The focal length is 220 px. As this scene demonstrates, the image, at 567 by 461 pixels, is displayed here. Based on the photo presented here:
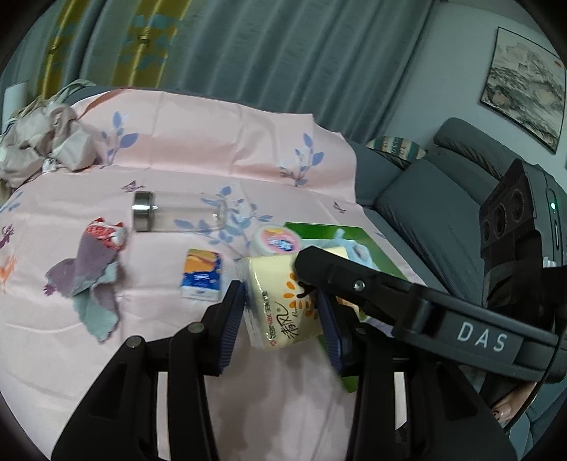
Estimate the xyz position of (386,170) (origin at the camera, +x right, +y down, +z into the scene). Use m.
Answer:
(0.484, -0.292, 0.924)

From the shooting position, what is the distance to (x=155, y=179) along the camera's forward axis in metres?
0.431

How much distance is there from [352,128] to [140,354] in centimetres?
149.4

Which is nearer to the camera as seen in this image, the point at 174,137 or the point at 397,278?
the point at 397,278

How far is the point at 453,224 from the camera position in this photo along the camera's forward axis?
2.083 ft

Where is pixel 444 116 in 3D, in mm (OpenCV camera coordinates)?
(978, -708, 918)

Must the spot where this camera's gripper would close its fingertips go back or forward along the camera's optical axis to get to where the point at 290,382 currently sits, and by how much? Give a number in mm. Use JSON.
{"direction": "forward", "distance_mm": 82}

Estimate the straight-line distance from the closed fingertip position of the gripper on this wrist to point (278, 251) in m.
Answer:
0.105

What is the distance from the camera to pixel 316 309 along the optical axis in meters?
0.117

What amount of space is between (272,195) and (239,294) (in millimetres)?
471

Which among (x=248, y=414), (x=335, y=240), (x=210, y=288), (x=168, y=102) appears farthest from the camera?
(x=168, y=102)

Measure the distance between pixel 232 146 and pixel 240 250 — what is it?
1.156 ft

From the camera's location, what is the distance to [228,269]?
0.324 meters

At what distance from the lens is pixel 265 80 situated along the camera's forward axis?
878 millimetres

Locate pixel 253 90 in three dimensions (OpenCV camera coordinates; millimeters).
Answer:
(-149, -685, 882)

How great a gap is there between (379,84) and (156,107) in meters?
1.305

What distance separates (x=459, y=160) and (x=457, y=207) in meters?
0.290

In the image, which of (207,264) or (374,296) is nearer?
(374,296)

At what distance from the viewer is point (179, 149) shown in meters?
0.511

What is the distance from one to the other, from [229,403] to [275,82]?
117.0 cm

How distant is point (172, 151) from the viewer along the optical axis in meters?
0.505

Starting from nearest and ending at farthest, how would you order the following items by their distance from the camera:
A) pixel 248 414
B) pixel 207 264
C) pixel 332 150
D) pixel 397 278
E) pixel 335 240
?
pixel 397 278 → pixel 248 414 → pixel 207 264 → pixel 335 240 → pixel 332 150

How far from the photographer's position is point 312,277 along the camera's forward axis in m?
0.106

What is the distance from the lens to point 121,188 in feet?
1.187

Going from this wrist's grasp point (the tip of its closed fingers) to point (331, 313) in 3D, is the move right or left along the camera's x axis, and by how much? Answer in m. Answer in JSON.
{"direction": "right", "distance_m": 0.021}

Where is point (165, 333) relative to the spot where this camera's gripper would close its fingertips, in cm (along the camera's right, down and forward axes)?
(-13.8, 8.2, 7.4)
